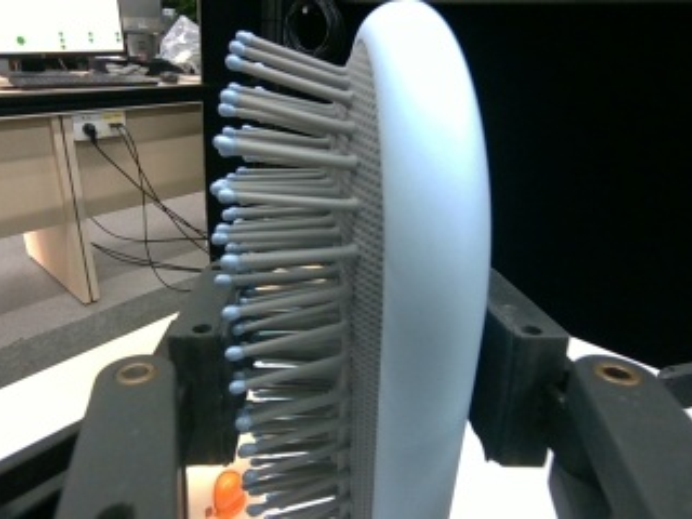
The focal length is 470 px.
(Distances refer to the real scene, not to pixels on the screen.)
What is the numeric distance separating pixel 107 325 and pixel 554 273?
4.564 feet

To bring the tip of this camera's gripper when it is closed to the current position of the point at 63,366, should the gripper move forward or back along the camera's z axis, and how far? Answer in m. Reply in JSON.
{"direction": "forward", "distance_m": 0.316}

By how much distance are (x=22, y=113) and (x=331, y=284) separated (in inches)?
42.76

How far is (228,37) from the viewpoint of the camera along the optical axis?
1289mm

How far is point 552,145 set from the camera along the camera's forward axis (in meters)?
1.063

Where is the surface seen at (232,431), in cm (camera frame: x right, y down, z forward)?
(-2.0, 3.1, 8.2)

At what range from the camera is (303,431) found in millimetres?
84

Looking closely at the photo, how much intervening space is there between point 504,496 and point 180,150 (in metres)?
1.720

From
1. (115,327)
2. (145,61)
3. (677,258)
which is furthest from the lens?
(145,61)

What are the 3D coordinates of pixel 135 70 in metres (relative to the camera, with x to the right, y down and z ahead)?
(-0.827, -0.743, 1.772)

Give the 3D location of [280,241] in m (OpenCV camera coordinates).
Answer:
(-0.012, -0.003, 0.087)

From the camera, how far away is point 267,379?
0.083 metres

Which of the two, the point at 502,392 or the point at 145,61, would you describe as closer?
the point at 502,392

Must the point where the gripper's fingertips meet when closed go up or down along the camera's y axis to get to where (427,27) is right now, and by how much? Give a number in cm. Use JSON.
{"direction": "up", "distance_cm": 4.4}

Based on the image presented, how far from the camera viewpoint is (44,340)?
145.0 cm

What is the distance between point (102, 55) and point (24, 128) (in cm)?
56.8

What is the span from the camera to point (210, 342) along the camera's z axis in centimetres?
7.6

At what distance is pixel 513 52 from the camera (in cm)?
105.6

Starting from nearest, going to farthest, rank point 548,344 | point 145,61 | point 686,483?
point 686,483 < point 548,344 < point 145,61

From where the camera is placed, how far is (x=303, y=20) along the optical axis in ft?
4.096

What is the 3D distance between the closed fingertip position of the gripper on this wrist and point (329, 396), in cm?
3.5

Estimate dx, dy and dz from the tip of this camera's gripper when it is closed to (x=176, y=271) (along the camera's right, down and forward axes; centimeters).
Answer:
(-72.3, 4.3, 183.1)

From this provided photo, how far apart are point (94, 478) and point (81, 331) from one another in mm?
1712

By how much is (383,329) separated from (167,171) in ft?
6.081

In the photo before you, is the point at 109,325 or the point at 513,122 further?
the point at 109,325

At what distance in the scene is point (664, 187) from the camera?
38.28 inches

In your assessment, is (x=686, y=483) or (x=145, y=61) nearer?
(x=686, y=483)
